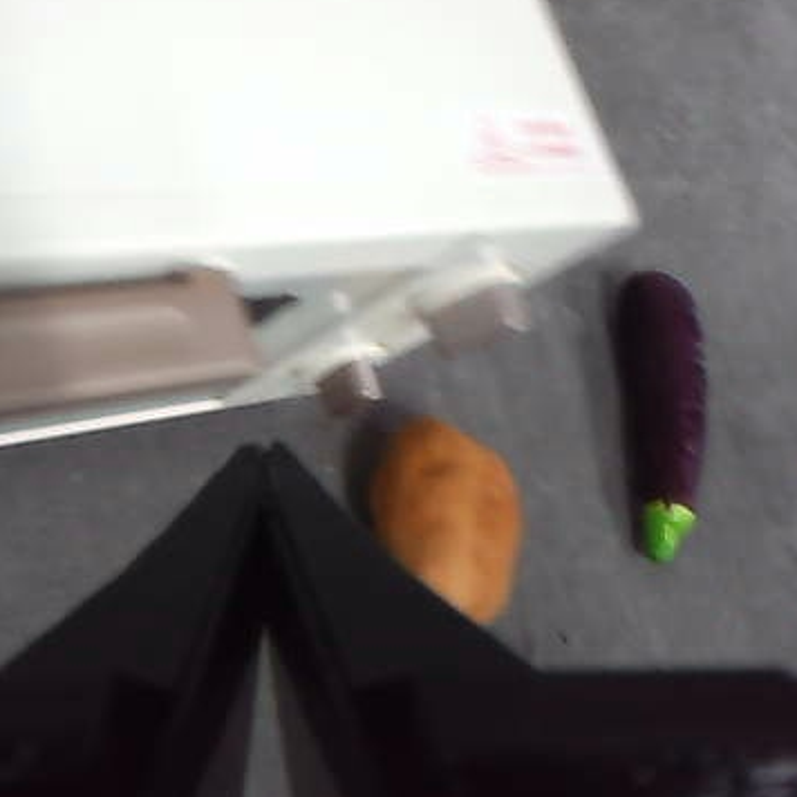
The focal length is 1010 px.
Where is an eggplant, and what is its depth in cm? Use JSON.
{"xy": [659, 327], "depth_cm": 57.4}
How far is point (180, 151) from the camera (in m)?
0.239
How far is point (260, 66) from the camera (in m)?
0.265
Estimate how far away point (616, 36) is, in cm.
74.3
